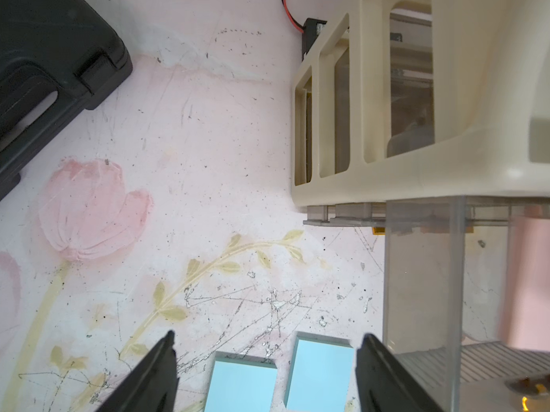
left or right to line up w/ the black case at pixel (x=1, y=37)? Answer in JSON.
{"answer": "left"}
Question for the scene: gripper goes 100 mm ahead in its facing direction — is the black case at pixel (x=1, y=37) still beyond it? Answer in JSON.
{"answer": true}
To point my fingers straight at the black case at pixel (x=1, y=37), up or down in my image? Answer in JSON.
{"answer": "up"}
